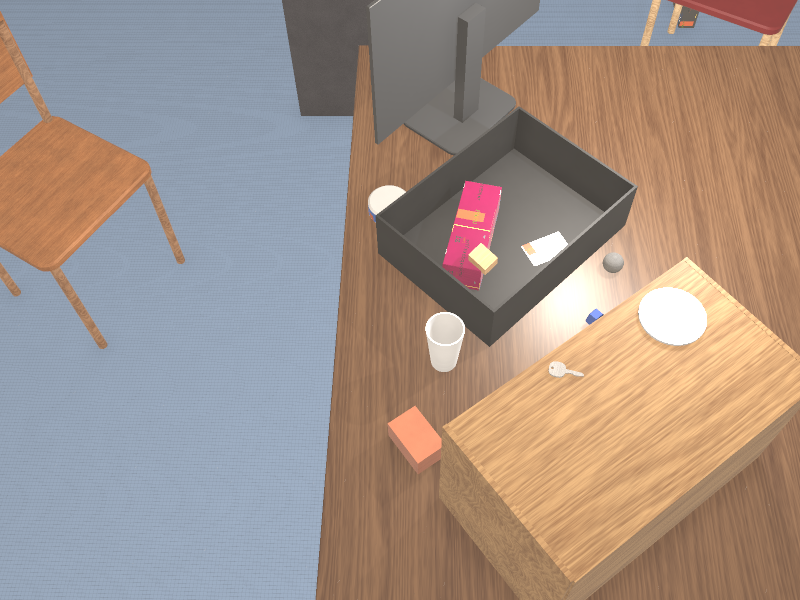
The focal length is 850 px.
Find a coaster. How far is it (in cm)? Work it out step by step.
Location: (672, 316)
Edges: (641, 301), (703, 331)
Span in pixels = √((703 - 641)² + (331 - 301)²) = 69 px
Physical span ≈ 9.8 cm
Distance from the camera = focal length × physical span / span in pixels = 850 × 9.8 / 69 = 120.7 cm
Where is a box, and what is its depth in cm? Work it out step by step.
Location: (472, 231)
Edges: (452, 229), (491, 239)
Span in pixels = √((491 - 452)² + (239 - 229)²) = 40 px
Physical span ≈ 7.6 cm
Distance from the camera = focal length × physical span / span in pixels = 850 × 7.6 / 40 = 161.5 cm
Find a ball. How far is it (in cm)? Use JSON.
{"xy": [613, 262], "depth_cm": 162.5}
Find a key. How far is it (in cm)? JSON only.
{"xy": [561, 370], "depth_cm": 122.5}
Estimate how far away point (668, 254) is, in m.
1.677
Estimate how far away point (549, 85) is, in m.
1.937
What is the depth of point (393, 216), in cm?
163.5
